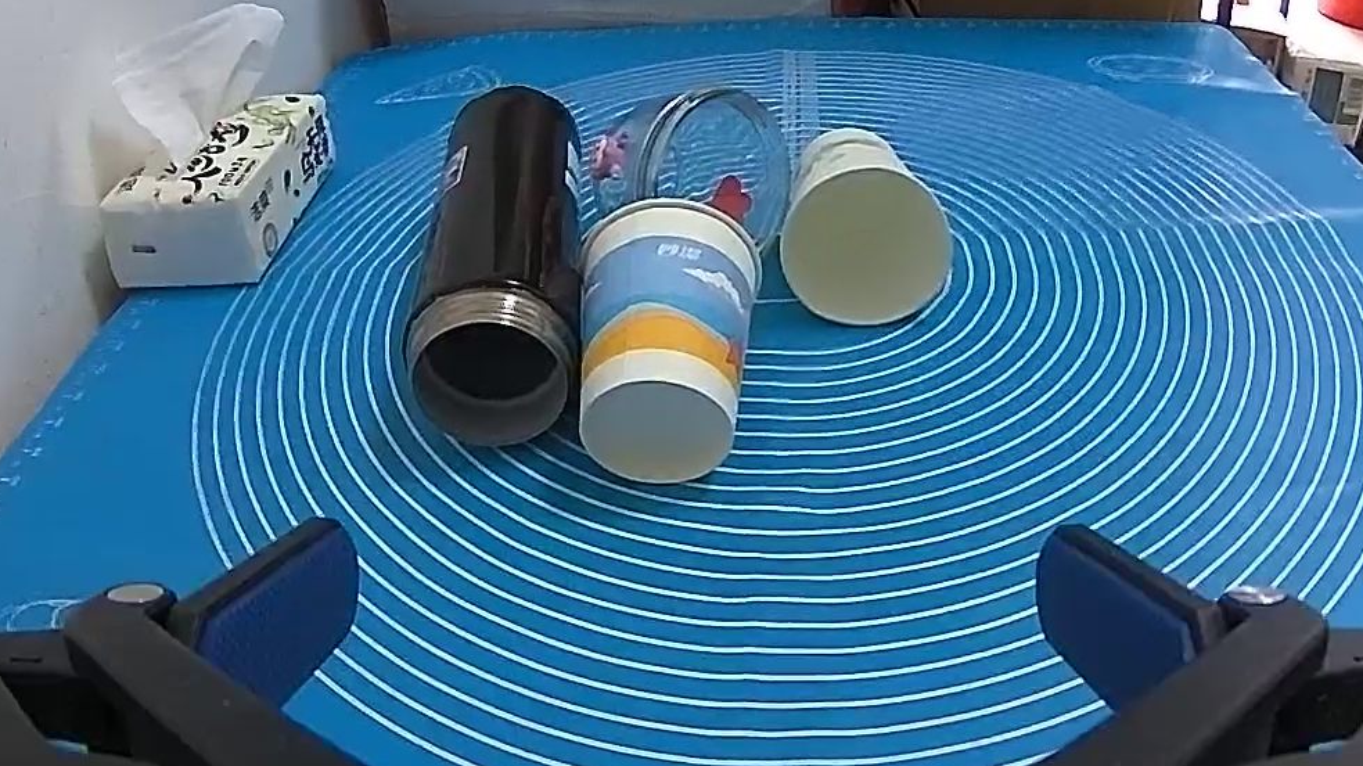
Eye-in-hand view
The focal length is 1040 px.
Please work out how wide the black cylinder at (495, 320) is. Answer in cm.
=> 5.8 centimeters.
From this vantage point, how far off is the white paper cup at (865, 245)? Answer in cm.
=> 40.0 centimeters.
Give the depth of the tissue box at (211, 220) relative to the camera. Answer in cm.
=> 45.6 centimeters.
